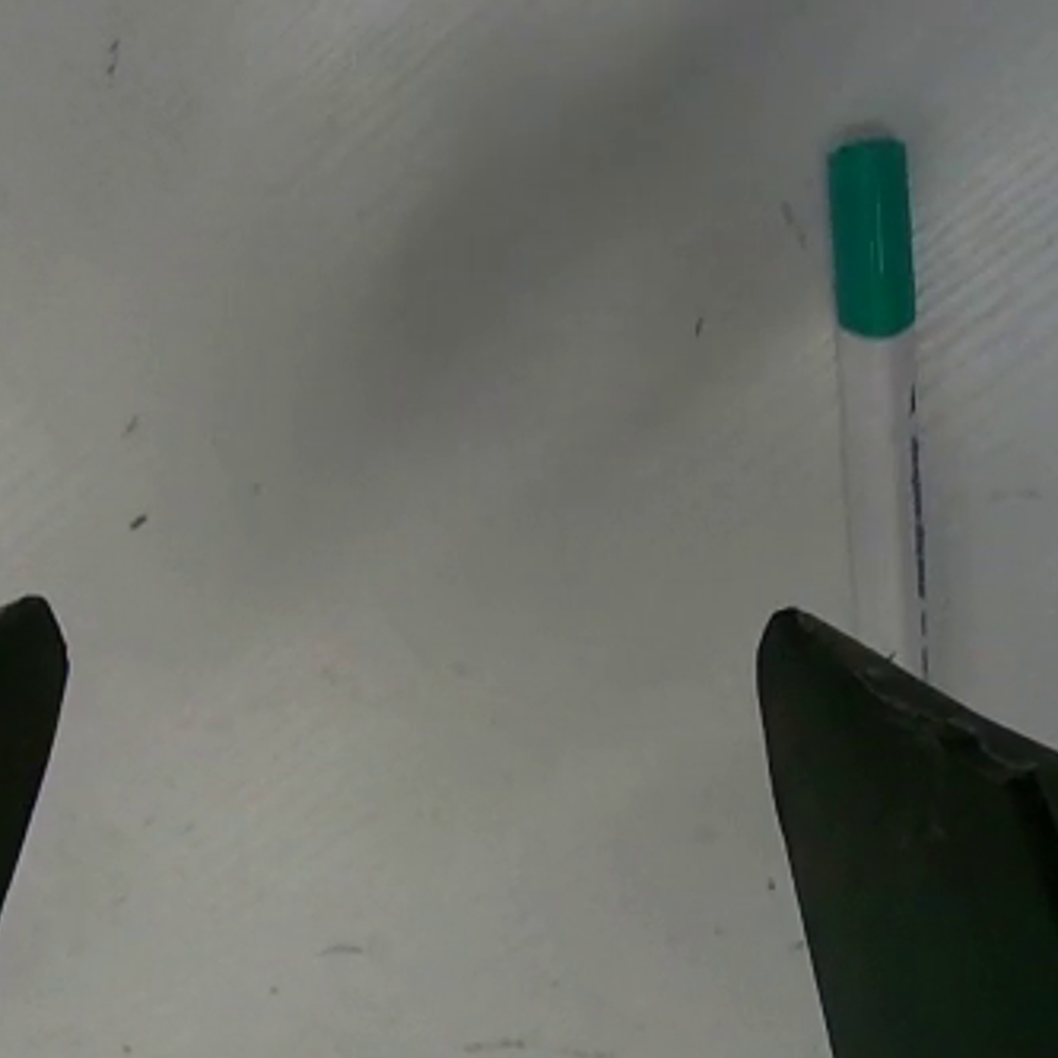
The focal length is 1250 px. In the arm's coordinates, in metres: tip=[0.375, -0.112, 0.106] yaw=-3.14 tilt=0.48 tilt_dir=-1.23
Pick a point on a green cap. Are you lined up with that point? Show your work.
Green cap: at (872, 166)
Spot straight below the gripper: (511, 385)
Error right in the image: about 0.058 m
Error up in the image: about 0.044 m
Image right, in the arm's axes = (cos(yaw), sin(yaw)) = (cos(-3.14), sin(-3.14)) = (-1.000, -0.002)
Image up, in the arm's axes = (-sin(yaw), cos(yaw)) = (0.002, -1.000)
Move = error right * image right + error up * image up = 0.058 * (-1.000, -0.002) + 0.044 * (0.002, -1.000) = (-0.058, -0.044) m
Goal = tip + move = (0.375, -0.112) + (-0.058, -0.044) = (0.317, -0.156) m
Length of the move = sqrt((-0.058)^2 + (-0.044)^2) = 0.073 m
Lined up (within 0.02 m)? 0.073 >= 0.02, so no
